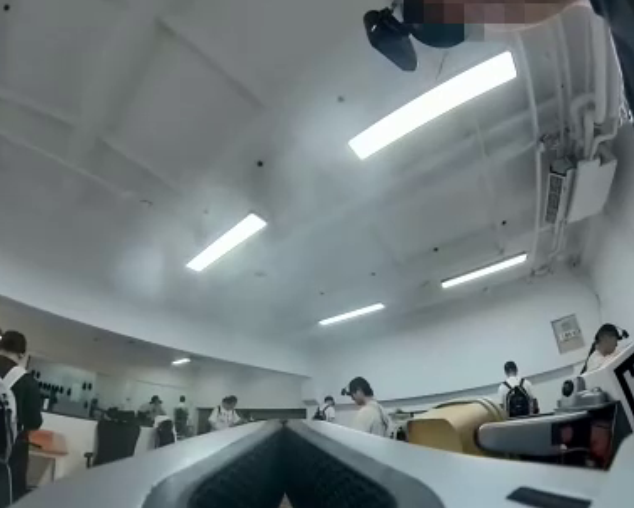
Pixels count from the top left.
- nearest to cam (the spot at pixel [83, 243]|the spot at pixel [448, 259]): spot at pixel [83, 243]
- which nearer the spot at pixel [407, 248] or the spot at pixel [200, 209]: spot at pixel [200, 209]
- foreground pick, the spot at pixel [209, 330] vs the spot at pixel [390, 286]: spot at pixel [209, 330]
